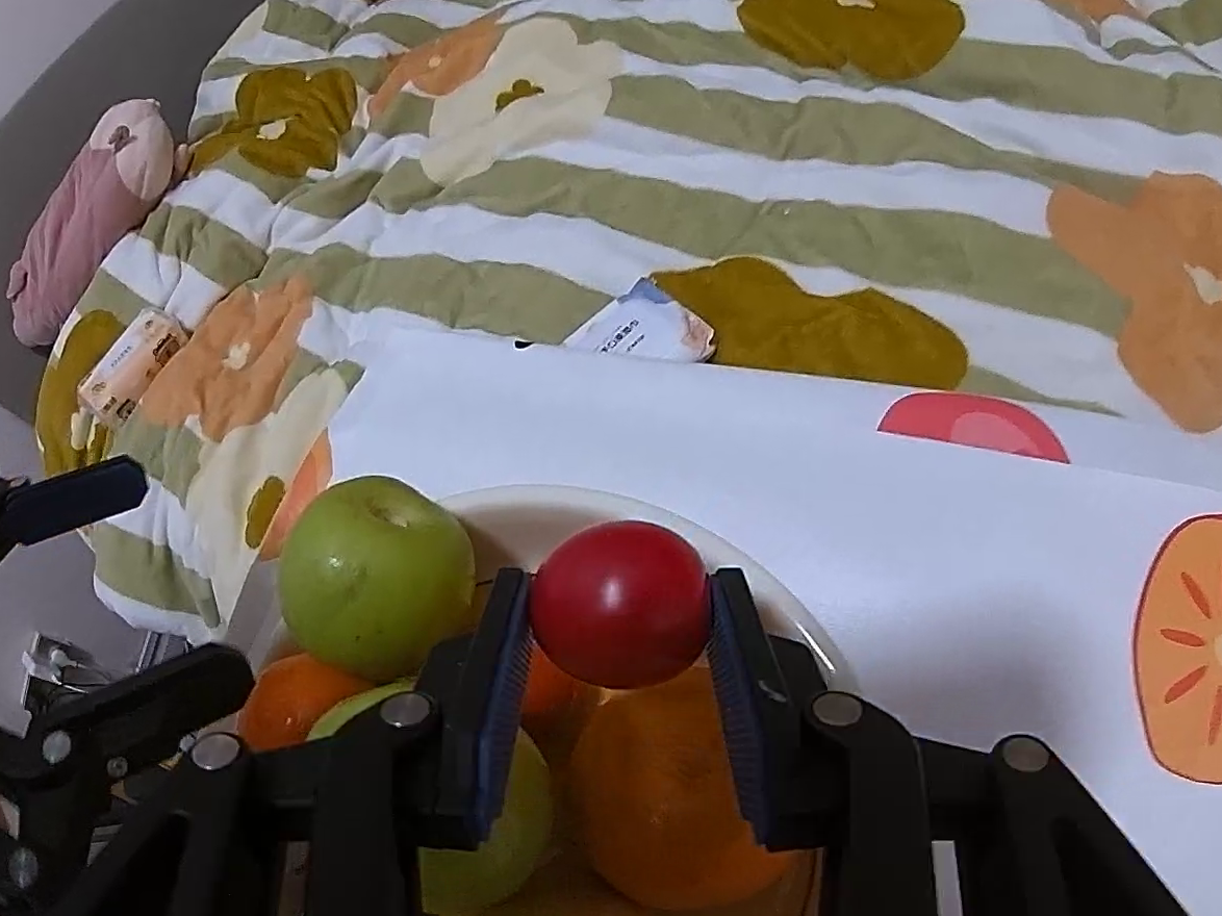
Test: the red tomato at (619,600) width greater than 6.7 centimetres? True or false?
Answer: False.
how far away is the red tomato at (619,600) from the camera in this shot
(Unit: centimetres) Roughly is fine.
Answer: 10 centimetres.
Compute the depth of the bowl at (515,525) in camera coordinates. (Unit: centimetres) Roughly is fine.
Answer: 18 centimetres.
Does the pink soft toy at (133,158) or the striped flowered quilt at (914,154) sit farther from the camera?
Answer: The pink soft toy.
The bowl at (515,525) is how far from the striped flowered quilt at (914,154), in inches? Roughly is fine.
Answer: 19 inches.
